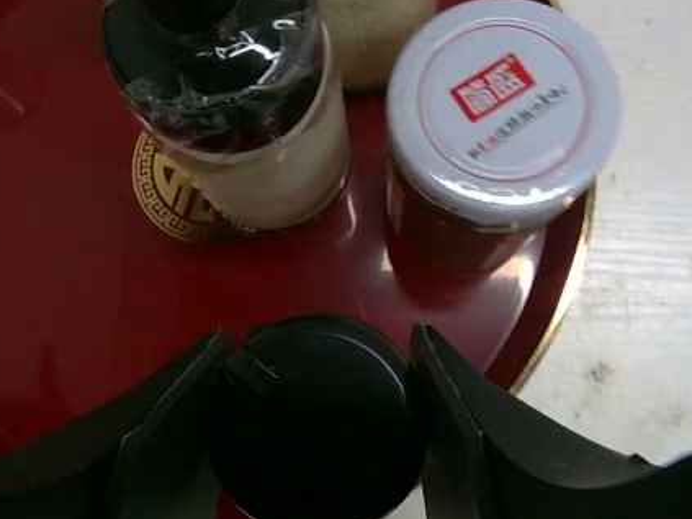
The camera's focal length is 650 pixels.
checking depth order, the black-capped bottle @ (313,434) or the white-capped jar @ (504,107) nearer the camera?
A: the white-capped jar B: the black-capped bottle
B
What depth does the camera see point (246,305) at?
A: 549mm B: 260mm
B
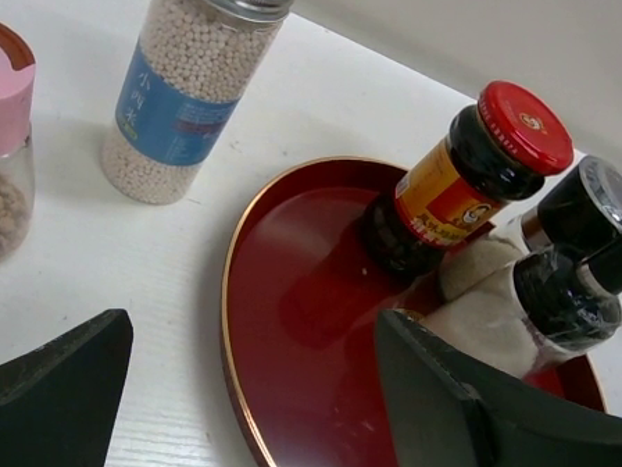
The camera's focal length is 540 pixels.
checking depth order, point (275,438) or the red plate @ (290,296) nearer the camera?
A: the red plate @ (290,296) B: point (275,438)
B
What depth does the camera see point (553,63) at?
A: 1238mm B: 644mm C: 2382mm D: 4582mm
B
